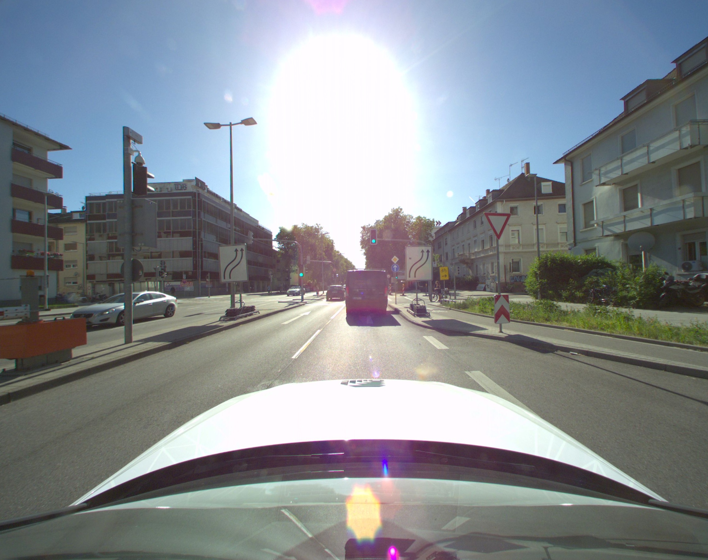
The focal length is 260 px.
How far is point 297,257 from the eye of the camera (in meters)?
69.6

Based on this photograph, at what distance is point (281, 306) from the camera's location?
57.3ft

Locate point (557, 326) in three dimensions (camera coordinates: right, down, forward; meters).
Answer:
(6.11, 1.47, 8.15)

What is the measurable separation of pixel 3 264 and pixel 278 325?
2593cm

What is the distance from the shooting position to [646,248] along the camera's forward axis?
15.6 metres

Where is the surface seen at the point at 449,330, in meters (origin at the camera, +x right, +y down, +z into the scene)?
(2.73, 1.55, 8.01)

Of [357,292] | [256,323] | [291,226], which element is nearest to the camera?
[256,323]

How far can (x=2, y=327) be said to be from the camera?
4390mm

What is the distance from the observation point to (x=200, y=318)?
41.6ft

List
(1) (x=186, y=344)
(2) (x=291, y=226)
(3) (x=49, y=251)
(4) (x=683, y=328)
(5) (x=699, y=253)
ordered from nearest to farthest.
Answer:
(1) (x=186, y=344) < (4) (x=683, y=328) < (5) (x=699, y=253) < (3) (x=49, y=251) < (2) (x=291, y=226)

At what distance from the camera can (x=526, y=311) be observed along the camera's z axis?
1011 cm

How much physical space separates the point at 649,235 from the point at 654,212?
166 cm

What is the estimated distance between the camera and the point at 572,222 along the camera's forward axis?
2163cm

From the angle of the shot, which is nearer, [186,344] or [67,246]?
[186,344]

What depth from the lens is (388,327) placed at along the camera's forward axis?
884cm

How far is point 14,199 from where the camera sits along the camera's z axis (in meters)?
20.6

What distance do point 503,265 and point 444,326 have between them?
97.4ft

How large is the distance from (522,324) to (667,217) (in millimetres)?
12452

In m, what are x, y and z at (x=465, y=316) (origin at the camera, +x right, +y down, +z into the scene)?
(4.66, 1.64, 11.62)

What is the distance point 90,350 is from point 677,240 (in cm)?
2502

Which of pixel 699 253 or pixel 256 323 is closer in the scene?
pixel 256 323

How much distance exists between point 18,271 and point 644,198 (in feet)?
146
